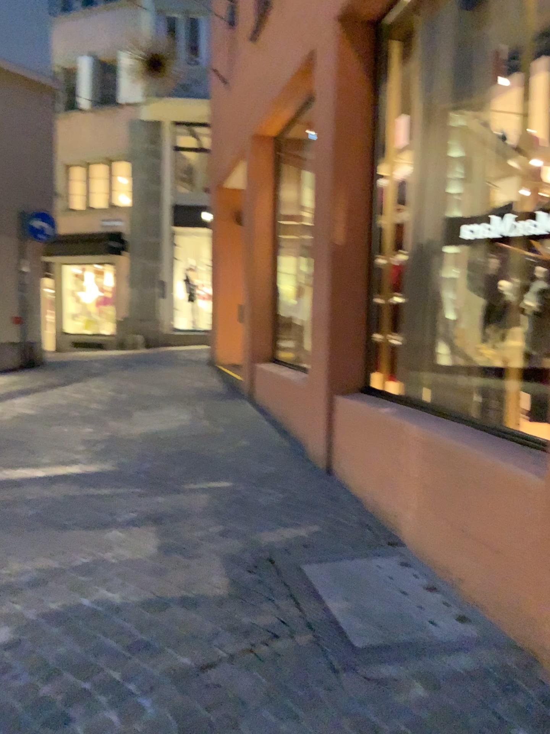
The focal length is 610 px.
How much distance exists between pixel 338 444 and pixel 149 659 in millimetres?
2254

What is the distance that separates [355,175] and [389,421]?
188 centimetres

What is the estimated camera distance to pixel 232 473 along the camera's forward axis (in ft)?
14.5

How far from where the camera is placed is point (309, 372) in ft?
15.5

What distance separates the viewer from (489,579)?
8.03ft

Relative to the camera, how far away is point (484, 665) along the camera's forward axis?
7.04ft

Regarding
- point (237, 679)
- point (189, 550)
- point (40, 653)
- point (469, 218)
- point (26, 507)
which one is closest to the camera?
point (237, 679)

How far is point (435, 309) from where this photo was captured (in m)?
3.80

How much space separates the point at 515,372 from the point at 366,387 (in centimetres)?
110

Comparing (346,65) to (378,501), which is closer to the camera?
(378,501)

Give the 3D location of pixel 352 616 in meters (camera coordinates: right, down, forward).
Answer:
(0.32, 1.04, 2.47)

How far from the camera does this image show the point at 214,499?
3912 mm

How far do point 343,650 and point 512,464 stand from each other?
0.94 metres

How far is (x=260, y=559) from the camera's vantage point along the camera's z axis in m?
3.04

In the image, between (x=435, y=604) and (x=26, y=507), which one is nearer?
(x=435, y=604)

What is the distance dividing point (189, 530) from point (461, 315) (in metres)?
2.03

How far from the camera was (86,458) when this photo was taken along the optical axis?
4906mm

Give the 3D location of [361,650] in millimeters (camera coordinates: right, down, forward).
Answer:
(317, 1062, 2230)

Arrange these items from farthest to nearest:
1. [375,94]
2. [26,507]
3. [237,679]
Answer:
[375,94] > [26,507] > [237,679]

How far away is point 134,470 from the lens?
453 centimetres

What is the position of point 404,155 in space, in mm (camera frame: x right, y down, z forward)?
(922, -1445, 4340)

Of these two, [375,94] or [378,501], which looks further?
[375,94]

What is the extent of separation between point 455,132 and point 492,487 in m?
2.18
